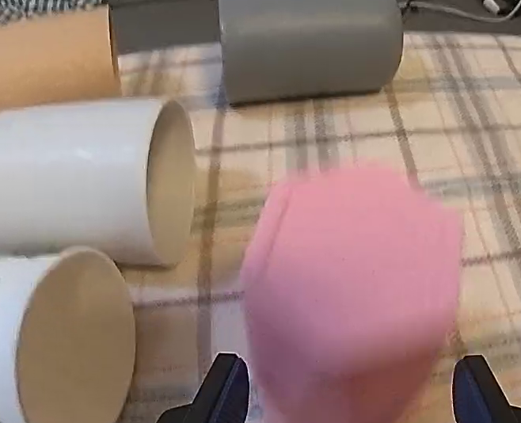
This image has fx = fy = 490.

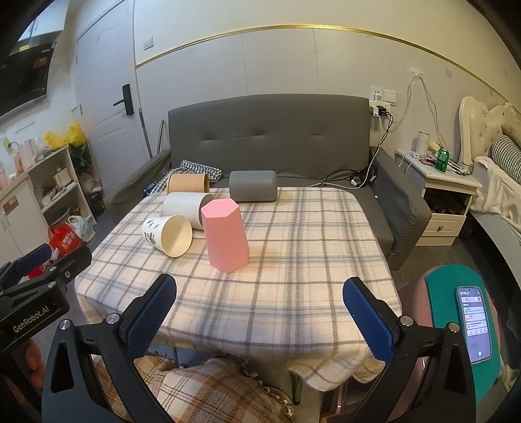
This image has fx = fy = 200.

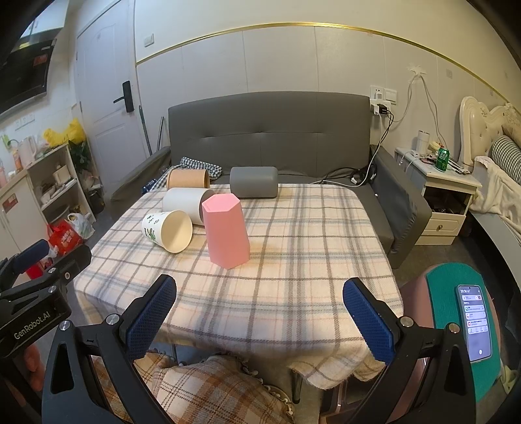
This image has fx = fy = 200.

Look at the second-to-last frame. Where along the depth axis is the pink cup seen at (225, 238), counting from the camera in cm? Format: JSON {"value_cm": 26.6}
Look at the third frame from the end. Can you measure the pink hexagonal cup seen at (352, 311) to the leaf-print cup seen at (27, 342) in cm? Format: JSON {"value_cm": 10.0}
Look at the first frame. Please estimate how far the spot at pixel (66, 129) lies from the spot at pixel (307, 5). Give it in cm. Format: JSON {"value_cm": 14.2}
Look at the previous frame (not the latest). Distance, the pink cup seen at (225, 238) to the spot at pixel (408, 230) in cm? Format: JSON {"value_cm": 62.1}
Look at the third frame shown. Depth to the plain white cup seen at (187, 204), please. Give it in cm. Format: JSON {"value_cm": 34.6}
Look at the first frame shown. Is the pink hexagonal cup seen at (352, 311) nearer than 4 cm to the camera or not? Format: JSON {"value": false}
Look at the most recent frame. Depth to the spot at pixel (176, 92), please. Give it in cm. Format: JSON {"value_cm": 101.9}
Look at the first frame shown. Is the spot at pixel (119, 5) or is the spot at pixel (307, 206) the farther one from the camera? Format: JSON {"value": "spot at pixel (119, 5)"}
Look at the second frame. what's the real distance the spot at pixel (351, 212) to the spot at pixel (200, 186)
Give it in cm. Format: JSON {"value_cm": 33.2}
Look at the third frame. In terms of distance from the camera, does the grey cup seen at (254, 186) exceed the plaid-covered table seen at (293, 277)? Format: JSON {"value": true}
